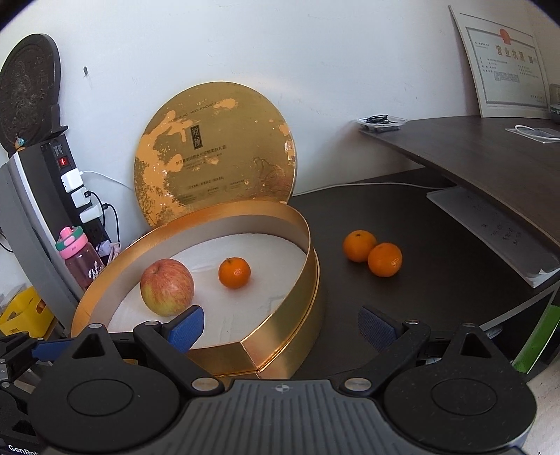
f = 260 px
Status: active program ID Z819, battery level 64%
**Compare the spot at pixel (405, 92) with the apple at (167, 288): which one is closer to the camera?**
apple at (167, 288)

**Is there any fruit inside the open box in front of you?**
Yes, there is an apple and a small orange fruit in it.

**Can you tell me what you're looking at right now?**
I see an open round golden box with an apple and a small orange fruit inside, on a dark table with two more orange fruits beside it and my black gripper fingers in front.

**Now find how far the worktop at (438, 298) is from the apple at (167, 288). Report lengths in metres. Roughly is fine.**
0.33

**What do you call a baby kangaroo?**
A joey

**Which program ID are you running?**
I'm running program Z819.

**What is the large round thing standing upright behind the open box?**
A golden box lid

